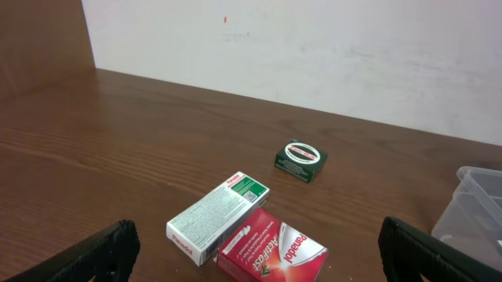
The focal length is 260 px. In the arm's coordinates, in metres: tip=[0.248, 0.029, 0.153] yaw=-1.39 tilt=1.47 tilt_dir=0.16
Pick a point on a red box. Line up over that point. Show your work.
Red box: pixel (274, 251)
Where the gripper would land: below the image
Offset right in the image: about 0.041 m
Offset up in the image: about 0.089 m
Image right, in the arm's axes = (cos(yaw), sin(yaw)) = (cos(-1.39), sin(-1.39)) = (0.180, -0.984)
Image up, in the arm's axes = (-sin(yaw), cos(yaw)) = (0.984, 0.180)
Move = offset right * image right + offset up * image up = 0.041 * (0.180, -0.984) + 0.089 * (0.984, 0.180) = (0.095, -0.024) m
Goal = tip + move = (0.248, 0.029) + (0.095, -0.024) = (0.343, 0.005) m
Length of the move = sqrt(0.095^2 + (-0.024)^2) = 0.098 m
Already lined up (within 0.02 m)? 0.098 >= 0.02, so no
